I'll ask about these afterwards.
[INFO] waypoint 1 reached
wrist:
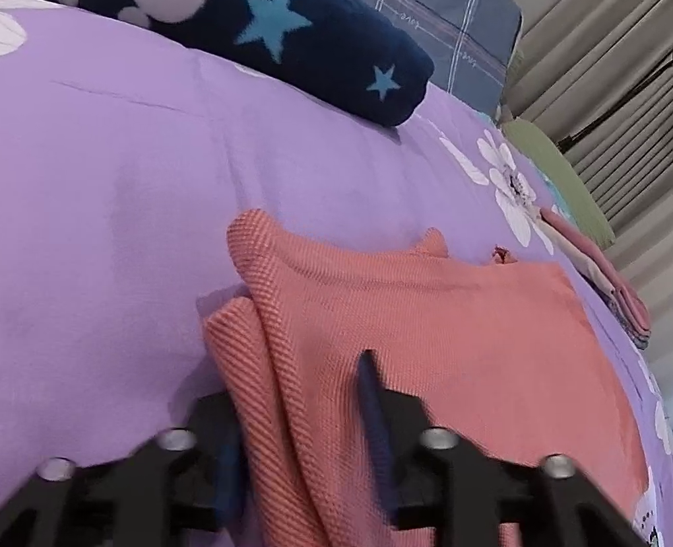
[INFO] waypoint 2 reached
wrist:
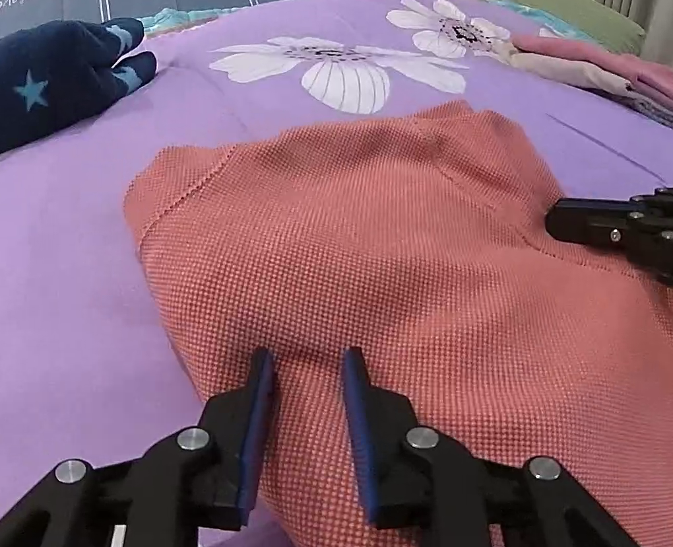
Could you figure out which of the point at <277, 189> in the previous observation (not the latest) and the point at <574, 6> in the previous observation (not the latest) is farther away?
the point at <574, 6> in the previous observation (not the latest)

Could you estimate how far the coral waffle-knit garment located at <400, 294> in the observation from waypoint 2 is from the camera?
13.4 centimeters

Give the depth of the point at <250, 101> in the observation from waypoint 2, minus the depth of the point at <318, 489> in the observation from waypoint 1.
14.2 centimeters

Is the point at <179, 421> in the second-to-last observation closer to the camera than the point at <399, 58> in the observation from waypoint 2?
yes

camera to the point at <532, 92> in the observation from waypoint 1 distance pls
139.8 centimeters

